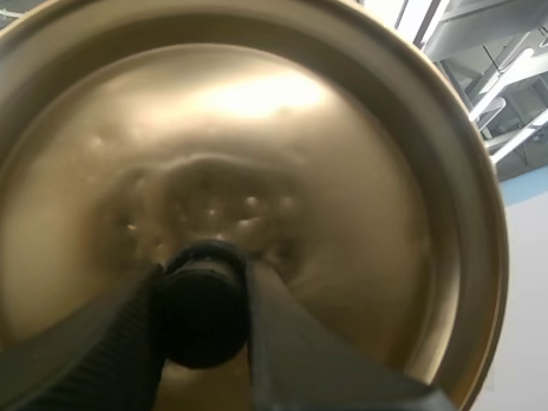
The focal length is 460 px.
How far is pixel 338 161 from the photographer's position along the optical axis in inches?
5.68

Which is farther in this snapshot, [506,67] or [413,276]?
[506,67]

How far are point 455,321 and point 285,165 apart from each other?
7.3 cm

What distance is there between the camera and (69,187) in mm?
139

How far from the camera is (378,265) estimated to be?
0.487 ft

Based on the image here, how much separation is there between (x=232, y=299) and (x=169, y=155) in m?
0.051

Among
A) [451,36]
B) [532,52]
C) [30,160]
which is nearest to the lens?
[30,160]

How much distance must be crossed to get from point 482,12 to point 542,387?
255.1 centimetres

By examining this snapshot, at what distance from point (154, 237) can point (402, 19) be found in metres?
2.186

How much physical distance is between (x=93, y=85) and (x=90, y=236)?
0.047 m

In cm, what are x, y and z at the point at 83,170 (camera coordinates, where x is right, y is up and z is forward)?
(-5.9, 1.1, 13.9)

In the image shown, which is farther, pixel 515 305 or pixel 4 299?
pixel 515 305

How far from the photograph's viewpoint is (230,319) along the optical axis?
115mm

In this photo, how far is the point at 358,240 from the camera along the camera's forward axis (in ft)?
0.483

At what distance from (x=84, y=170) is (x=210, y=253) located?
48 mm

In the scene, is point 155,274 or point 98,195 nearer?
point 155,274

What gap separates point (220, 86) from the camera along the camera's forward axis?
0.462ft

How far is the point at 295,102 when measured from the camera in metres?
0.143

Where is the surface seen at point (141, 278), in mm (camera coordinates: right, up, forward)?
(-32, -17, 110)

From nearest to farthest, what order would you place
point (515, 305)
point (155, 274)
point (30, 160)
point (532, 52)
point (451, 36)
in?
point (155, 274) < point (30, 160) < point (515, 305) < point (451, 36) < point (532, 52)

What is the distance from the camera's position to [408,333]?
152mm

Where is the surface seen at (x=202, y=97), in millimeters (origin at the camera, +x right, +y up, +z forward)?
(-22, 34, 140)

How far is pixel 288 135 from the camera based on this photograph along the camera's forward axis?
14.2cm
